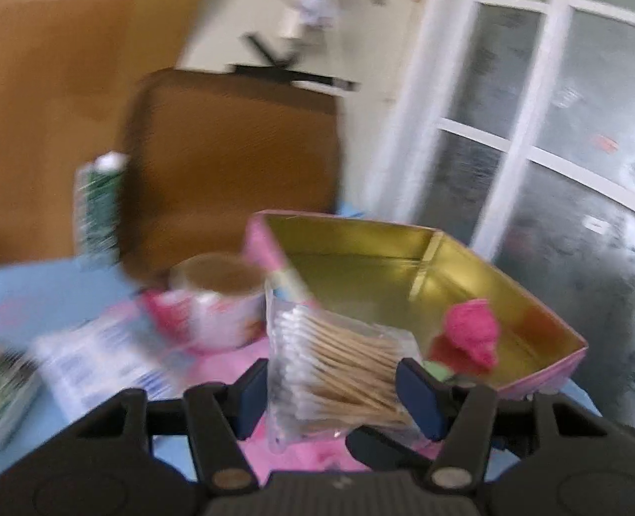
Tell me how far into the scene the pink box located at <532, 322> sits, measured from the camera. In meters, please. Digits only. 0.404
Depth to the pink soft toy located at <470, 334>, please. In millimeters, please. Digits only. 370
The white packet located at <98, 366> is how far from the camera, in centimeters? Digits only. 20.9
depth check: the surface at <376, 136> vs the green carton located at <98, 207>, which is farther surface at <376, 136>
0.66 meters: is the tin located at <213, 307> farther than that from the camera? Nope
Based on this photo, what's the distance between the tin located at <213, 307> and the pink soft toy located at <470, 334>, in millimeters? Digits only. 264
